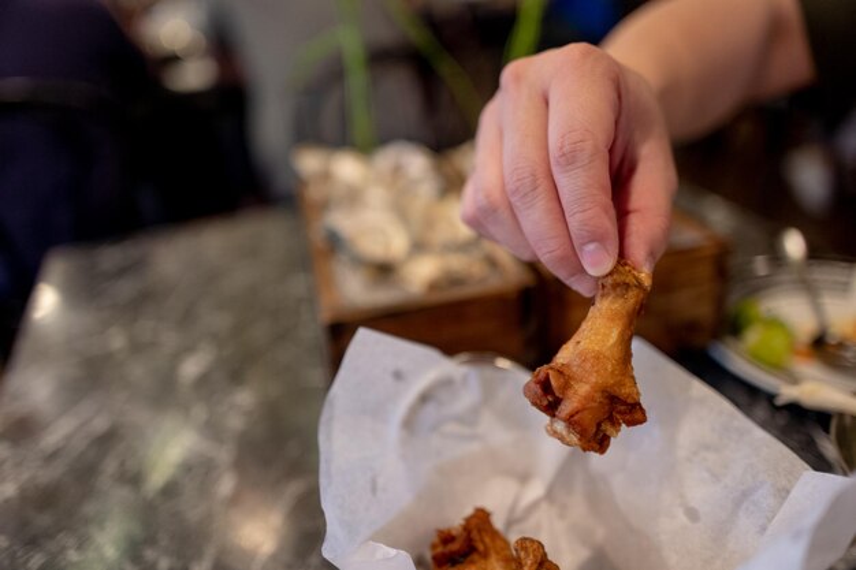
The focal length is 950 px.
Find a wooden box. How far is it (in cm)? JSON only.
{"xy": [430, 310], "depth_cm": 64.1}
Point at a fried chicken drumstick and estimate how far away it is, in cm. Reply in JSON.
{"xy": [595, 368], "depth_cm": 45.2}
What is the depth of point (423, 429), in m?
0.53
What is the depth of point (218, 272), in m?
0.86
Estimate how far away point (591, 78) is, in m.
0.49
